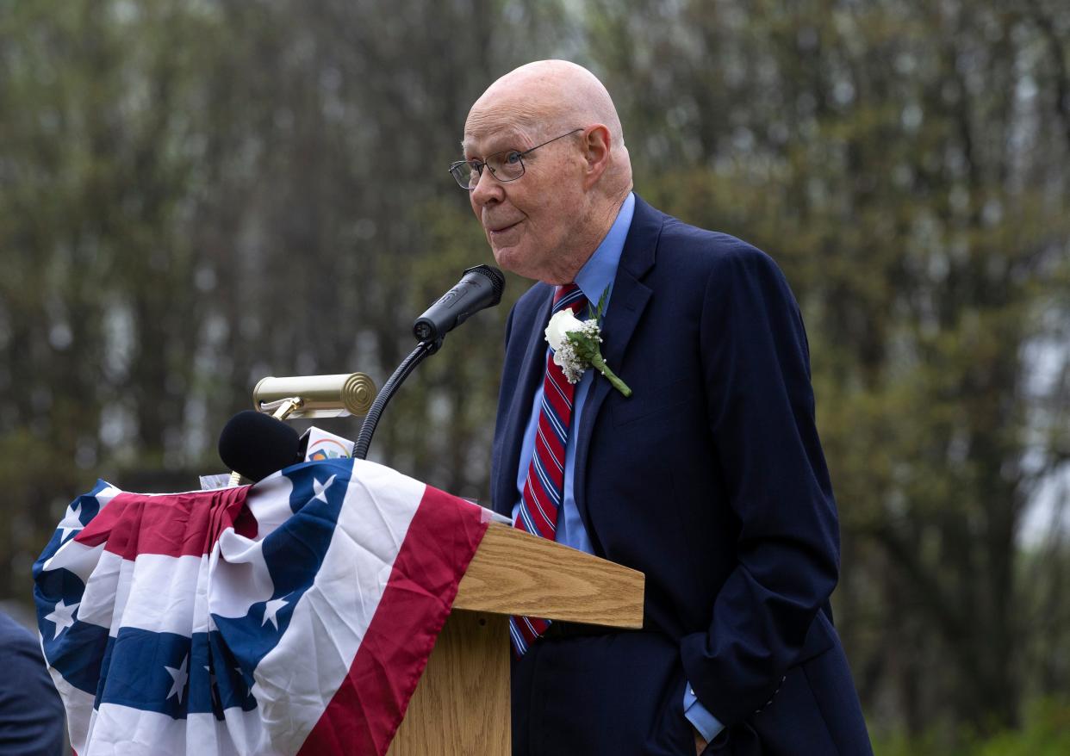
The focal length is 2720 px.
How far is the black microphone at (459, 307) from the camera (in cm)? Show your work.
Opposite edges: (412, 331), (503, 275)
True size across the view ≈ 20.1 cm
Size in the image = √((503 − 412)² + (331 − 275)²) = 107 px
Distance = focal length × true size / size in the image = 2720 × 20.1 / 107 = 511.0 cm
